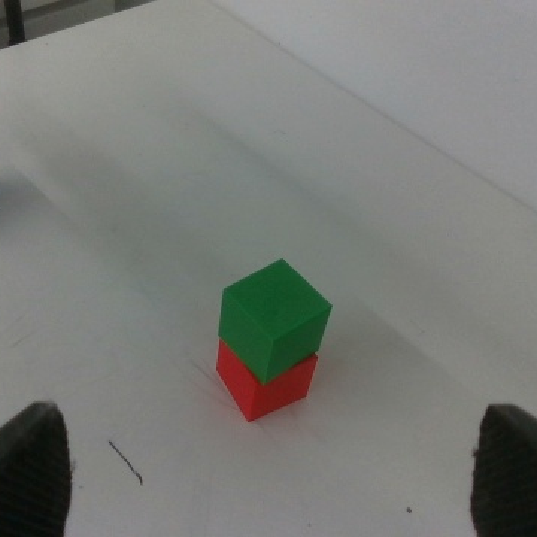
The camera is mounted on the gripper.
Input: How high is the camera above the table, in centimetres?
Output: Around 41.7 centimetres
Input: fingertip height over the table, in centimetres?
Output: Around 30.9 centimetres
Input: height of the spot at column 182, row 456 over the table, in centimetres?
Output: Around 0.0 centimetres
